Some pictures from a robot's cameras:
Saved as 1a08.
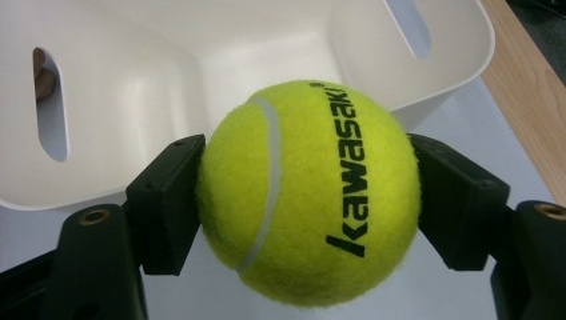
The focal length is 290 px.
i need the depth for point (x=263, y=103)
~83 mm
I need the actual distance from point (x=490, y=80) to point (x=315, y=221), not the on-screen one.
~351 mm
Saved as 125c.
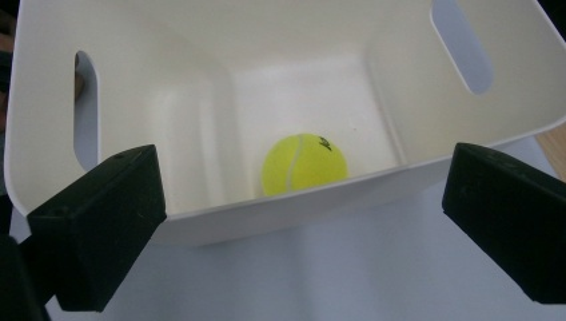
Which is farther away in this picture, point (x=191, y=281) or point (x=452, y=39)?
point (x=452, y=39)
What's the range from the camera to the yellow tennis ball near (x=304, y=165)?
~254 mm
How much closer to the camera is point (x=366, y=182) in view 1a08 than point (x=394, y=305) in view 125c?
161 mm
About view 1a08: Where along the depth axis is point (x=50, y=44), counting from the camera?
~205 mm
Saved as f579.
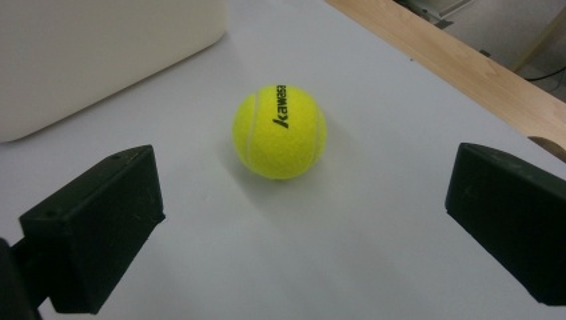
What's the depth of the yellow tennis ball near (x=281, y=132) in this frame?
~179 mm
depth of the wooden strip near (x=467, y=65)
~333 mm
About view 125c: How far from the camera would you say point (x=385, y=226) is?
~254 mm
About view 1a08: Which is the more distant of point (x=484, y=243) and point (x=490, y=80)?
point (x=490, y=80)
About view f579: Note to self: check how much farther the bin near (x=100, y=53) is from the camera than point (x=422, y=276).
~30 mm
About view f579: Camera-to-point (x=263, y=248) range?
~201 mm
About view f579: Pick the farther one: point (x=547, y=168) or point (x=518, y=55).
point (x=518, y=55)
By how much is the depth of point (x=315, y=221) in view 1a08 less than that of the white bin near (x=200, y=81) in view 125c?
219 mm
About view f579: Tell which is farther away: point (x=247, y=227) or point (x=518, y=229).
point (x=247, y=227)
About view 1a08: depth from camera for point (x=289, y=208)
~70 mm
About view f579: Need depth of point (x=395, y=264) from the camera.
~198 mm
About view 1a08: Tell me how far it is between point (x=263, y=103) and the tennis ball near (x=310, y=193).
~31 mm
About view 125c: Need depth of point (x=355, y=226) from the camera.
~253 mm
